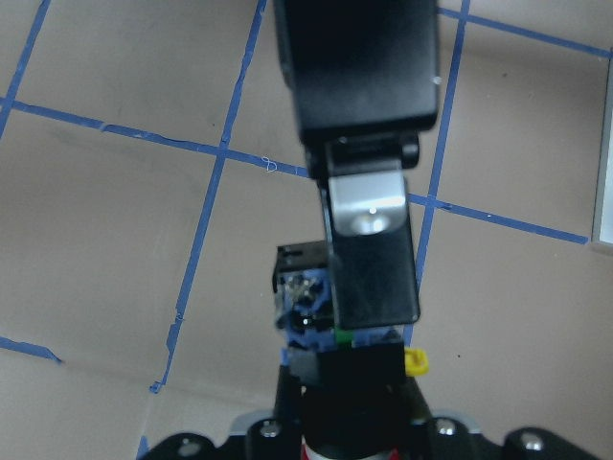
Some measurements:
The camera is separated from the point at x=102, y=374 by 18 inches.
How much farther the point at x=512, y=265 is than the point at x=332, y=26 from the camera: 16 inches.
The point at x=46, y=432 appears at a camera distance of 17 inches.
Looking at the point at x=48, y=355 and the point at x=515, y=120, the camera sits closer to the point at x=48, y=355.
